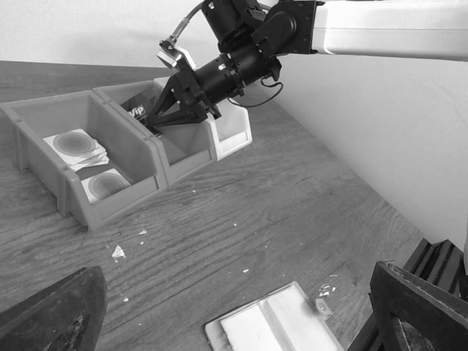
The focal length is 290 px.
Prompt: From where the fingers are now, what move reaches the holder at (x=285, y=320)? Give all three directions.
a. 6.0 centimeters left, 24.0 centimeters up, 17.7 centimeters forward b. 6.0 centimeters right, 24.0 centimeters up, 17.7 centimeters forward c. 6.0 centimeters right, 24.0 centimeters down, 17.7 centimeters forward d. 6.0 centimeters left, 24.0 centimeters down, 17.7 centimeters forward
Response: c

